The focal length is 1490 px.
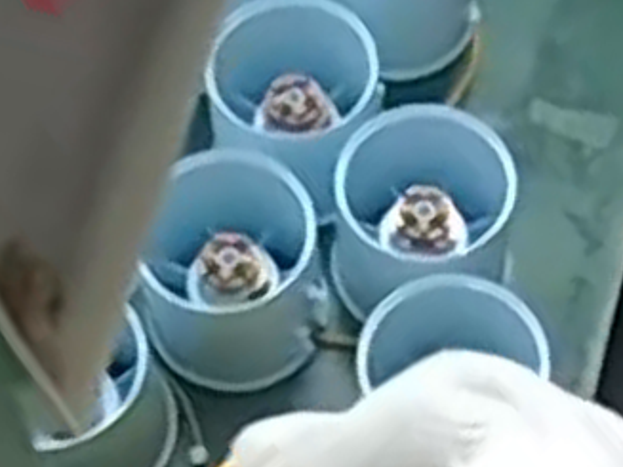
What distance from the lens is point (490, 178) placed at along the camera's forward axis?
1.445ft

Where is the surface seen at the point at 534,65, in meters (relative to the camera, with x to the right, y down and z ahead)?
(0.076, -0.057, 0.506)

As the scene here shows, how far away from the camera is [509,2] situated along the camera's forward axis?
1.695ft

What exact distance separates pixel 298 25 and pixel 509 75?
3.19 inches

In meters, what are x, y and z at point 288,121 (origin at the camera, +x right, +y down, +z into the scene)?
(-0.007, -0.034, 0.460)

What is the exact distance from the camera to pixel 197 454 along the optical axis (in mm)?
435

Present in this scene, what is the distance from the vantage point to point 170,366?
1.472 ft

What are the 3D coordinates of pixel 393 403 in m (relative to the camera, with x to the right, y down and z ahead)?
(0.019, 0.039, 0.342)

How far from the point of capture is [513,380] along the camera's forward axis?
337 mm

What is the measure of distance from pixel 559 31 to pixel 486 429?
0.222 metres

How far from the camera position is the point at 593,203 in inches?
18.88

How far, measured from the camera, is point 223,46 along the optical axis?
18.38 inches

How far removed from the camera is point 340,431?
0.345 m

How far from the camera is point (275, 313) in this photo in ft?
1.430

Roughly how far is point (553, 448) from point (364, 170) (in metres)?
0.163

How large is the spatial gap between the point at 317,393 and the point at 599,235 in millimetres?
105
